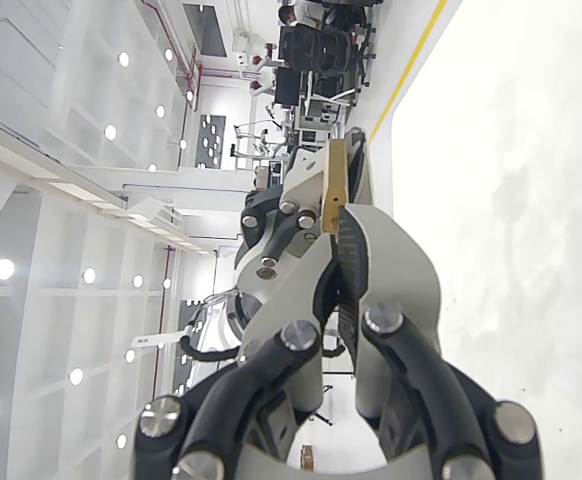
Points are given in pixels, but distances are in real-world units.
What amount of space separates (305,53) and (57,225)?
3.41m

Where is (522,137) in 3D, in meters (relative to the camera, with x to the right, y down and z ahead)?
(0.195, -0.087, 0.290)

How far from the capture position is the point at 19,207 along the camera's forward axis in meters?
3.72

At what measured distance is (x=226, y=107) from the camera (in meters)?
7.02

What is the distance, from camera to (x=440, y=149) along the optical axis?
46.4 cm

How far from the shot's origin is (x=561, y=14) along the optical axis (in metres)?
0.24

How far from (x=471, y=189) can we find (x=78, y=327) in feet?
17.39

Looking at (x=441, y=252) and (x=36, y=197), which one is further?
(x=36, y=197)

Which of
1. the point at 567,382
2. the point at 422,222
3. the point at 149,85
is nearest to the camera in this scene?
the point at 567,382

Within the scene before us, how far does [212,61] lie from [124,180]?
12.077 ft

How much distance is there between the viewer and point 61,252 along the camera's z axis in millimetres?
4328

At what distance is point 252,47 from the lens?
6943 mm

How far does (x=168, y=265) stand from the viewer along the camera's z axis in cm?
689.0

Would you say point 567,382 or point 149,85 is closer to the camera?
point 567,382

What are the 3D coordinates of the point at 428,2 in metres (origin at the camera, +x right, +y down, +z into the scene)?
(0.906, -1.570, 2.287)

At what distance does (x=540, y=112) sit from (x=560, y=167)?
0.175 ft

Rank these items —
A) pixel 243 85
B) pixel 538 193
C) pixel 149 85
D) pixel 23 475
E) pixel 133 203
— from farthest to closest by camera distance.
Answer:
pixel 243 85
pixel 149 85
pixel 133 203
pixel 23 475
pixel 538 193

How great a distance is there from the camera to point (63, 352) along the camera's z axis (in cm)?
441.1

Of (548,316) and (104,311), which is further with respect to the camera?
(104,311)

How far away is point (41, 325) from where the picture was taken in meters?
4.05

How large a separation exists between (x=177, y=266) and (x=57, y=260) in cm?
268.3

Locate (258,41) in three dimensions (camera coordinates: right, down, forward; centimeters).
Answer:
(-60.6, -377.5, 689.5)

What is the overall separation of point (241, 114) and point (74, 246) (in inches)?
150.08
